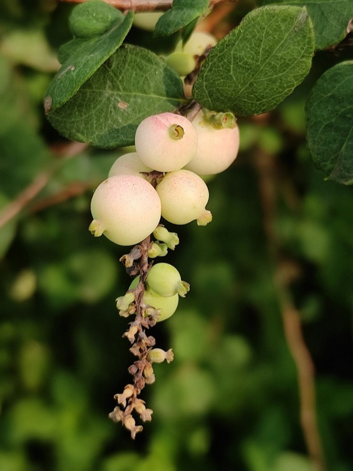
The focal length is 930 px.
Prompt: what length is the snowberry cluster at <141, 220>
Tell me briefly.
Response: Around 5.2 centimetres long.

